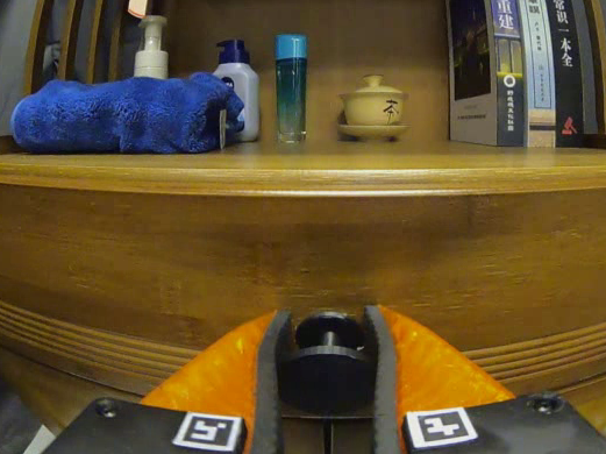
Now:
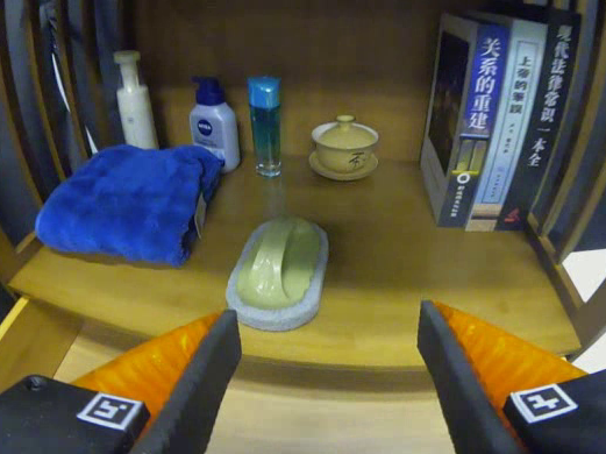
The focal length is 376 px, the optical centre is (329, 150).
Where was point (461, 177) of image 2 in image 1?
[507, 80]
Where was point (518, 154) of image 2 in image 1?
[551, 53]
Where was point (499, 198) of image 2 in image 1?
[550, 103]
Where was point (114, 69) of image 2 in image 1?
[138, 32]
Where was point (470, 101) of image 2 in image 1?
[494, 8]
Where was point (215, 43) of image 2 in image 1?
[238, 27]
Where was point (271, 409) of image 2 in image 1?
hidden
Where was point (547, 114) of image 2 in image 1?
[561, 17]
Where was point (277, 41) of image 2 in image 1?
[299, 24]
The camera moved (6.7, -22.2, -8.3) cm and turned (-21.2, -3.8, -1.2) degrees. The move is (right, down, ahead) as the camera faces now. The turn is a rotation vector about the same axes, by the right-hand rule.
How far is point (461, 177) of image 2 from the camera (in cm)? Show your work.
Same point in image 1: (507, 80)
Lens distortion: too large to triangulate
Depth: about 34.7 cm
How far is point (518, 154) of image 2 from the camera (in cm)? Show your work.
Same point in image 1: (551, 53)
Lens distortion: too large to triangulate
Depth: about 32.1 cm
